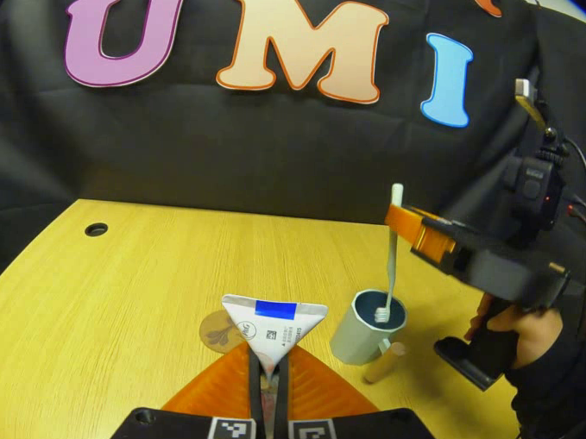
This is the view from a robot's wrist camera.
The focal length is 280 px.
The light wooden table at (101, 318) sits 31 cm from the camera.
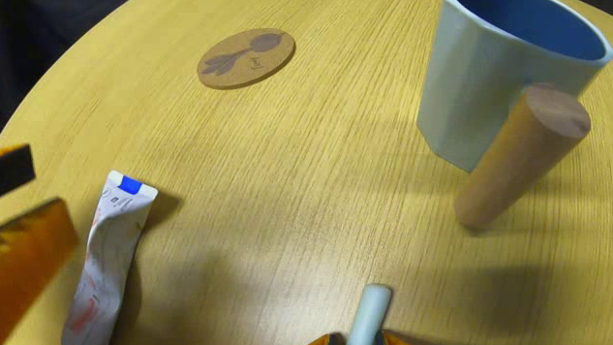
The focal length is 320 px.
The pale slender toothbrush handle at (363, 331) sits 12 cm from the camera.
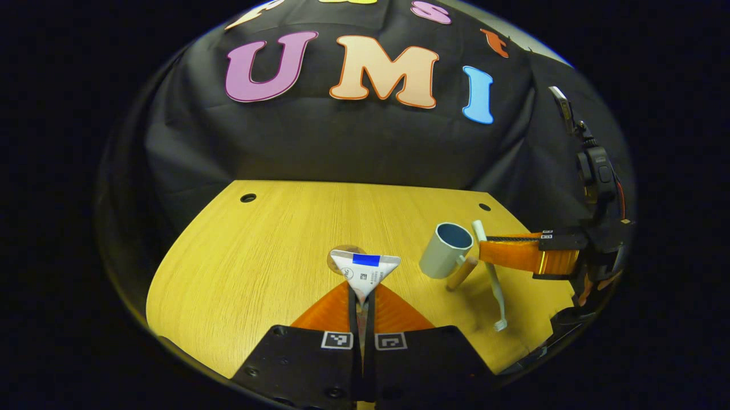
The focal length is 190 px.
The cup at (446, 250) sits 27 cm from the camera.
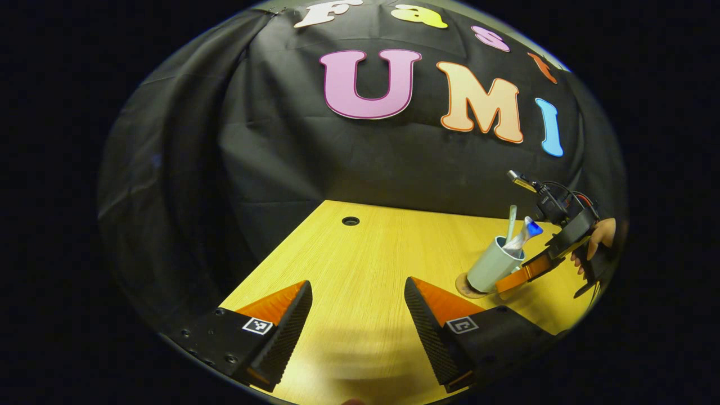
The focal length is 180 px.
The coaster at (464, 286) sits 29 cm from the camera.
